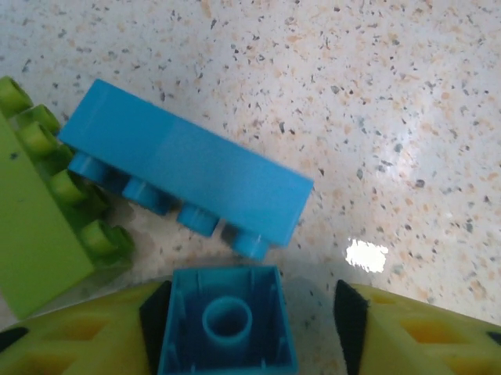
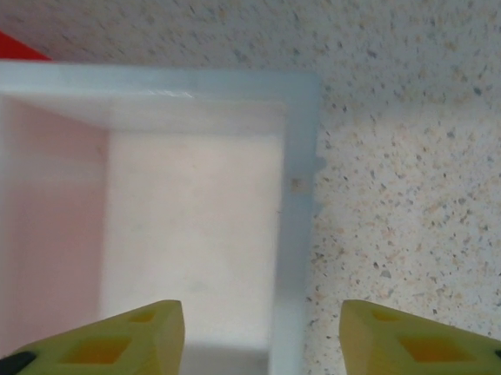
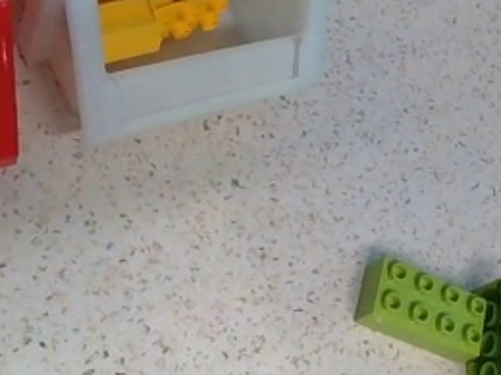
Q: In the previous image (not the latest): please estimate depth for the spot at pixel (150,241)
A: About 0.191 meters from the camera.
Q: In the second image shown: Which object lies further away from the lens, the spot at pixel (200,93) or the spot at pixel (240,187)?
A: The spot at pixel (240,187) is further away.
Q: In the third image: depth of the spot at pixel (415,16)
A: Depth: 0.462 meters.
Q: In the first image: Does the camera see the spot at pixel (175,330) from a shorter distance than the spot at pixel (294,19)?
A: yep
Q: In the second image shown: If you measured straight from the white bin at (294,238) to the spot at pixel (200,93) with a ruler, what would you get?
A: That's roughly 0.056 meters.
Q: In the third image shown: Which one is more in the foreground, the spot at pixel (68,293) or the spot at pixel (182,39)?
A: The spot at pixel (68,293) is closer.
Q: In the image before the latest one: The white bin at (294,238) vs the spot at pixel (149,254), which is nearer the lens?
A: The closer one is the white bin at (294,238).
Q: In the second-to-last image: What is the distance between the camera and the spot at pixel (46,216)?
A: 0.154 meters.
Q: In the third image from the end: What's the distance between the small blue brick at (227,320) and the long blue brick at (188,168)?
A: Estimated: 0.048 meters.
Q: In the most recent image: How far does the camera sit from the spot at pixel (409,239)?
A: 0.395 meters from the camera.
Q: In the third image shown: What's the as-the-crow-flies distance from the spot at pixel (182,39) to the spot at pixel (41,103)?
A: I'd say 0.076 meters.
